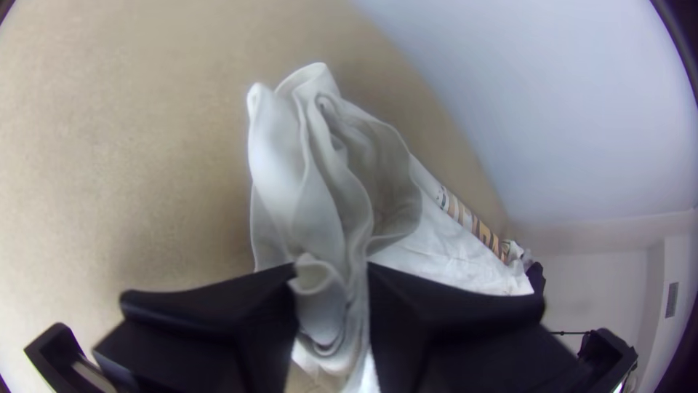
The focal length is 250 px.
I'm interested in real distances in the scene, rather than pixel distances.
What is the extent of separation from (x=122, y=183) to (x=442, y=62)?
0.422m

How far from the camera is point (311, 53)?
141 mm

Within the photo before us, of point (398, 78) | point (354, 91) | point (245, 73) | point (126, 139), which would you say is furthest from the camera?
point (398, 78)

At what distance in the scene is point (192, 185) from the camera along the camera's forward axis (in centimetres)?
9.4

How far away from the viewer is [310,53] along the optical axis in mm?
141

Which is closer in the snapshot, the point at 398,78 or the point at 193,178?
the point at 193,178

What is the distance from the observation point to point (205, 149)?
9.8 cm

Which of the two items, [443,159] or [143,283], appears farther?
[443,159]

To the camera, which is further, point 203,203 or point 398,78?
point 398,78

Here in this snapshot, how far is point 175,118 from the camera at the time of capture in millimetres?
88

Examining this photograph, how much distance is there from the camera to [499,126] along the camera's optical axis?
42.0cm

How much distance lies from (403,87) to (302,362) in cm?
23.5

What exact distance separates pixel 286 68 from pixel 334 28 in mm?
69

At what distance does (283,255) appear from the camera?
11.6 centimetres

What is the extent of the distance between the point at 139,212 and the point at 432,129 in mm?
265

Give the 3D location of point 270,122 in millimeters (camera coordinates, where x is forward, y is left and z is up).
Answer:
(116, 30, 38)

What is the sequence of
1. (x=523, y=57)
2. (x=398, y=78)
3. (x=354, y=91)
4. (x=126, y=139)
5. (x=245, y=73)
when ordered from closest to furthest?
1. (x=126, y=139)
2. (x=245, y=73)
3. (x=354, y=91)
4. (x=398, y=78)
5. (x=523, y=57)

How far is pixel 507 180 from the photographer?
0.610 meters

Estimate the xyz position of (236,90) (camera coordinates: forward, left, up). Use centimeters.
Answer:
(10.8, 4.6, 5.4)

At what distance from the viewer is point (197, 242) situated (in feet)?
0.307

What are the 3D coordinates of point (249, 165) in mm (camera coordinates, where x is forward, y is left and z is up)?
(113, 38, 17)

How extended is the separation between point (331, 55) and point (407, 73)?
0.111 meters

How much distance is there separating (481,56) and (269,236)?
1.287 ft
